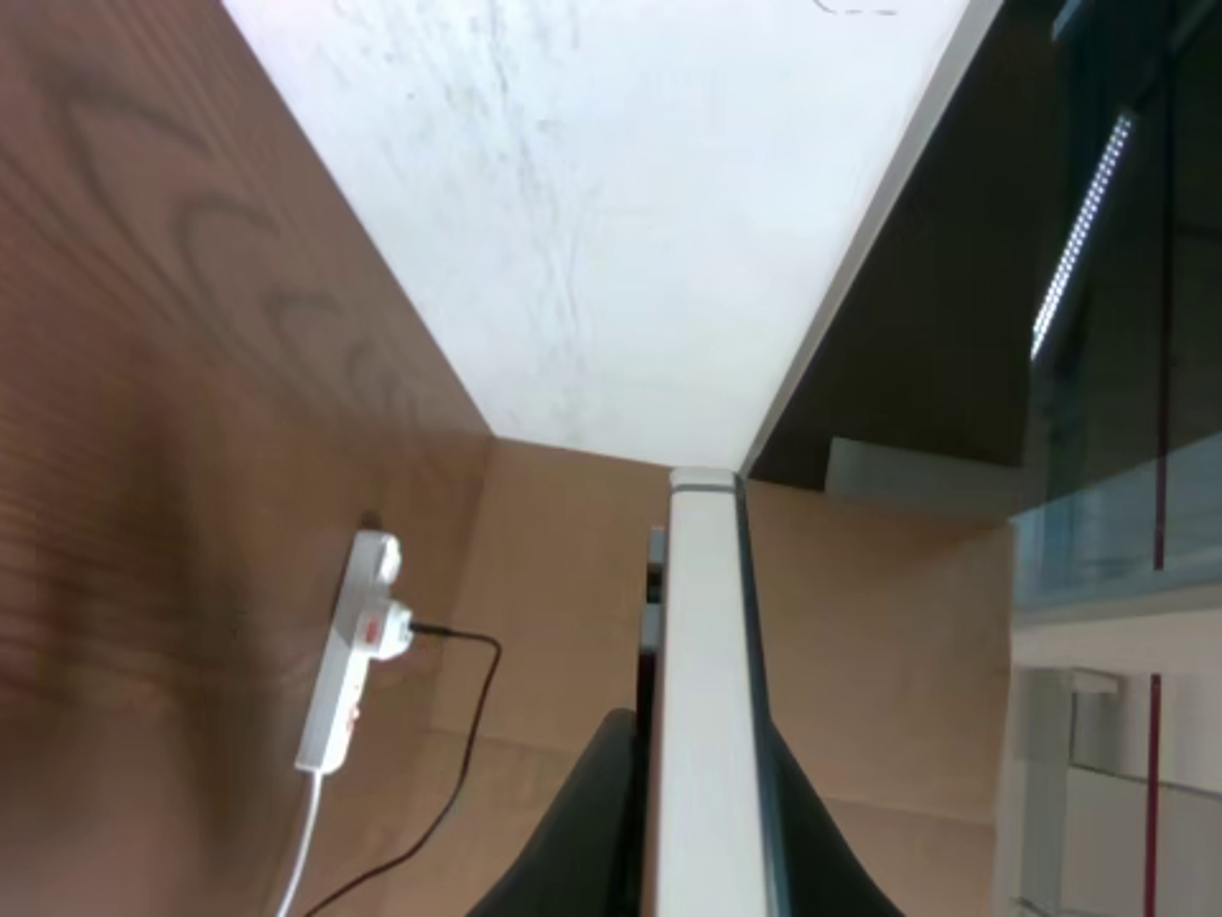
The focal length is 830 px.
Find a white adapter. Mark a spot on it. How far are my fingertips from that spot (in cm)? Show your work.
Where the fingertips would meet: at (684, 752), depth: about 9.5 cm
White adapter: at (372, 625), depth: about 69.2 cm
Forward = object depth - fingertip depth = 69.2 - 9.5 = 59.7 cm
Right of the fingertips: about -26.7 cm
Down from the fingertips: about 10.5 cm
Straight-line distance = sqrt(forward^2 + right^2 + down^2) = sqrt(59.7^2 + (-26.7)^2 + 10.5^2) = 66.2 cm
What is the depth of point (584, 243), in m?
0.567
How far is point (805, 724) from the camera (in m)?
1.107
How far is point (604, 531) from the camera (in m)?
1.181
